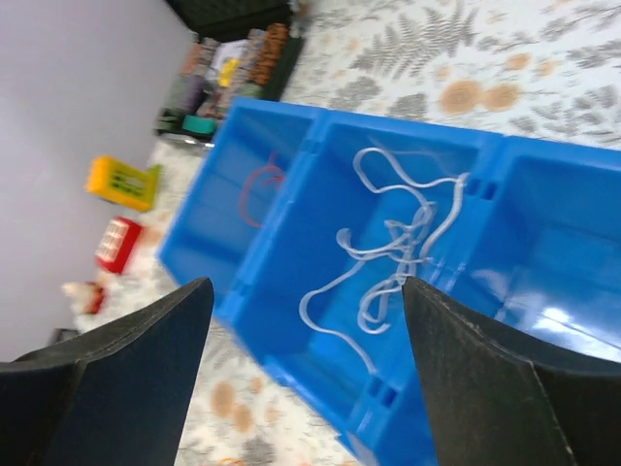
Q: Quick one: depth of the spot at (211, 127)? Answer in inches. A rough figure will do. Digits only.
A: 24
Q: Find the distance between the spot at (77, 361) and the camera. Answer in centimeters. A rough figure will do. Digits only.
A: 7
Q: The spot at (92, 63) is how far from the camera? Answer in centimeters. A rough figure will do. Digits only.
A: 69
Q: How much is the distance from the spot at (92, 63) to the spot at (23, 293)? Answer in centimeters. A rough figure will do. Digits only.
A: 45
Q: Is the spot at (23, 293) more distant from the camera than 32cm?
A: Yes.
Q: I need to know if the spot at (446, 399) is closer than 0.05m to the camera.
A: No.
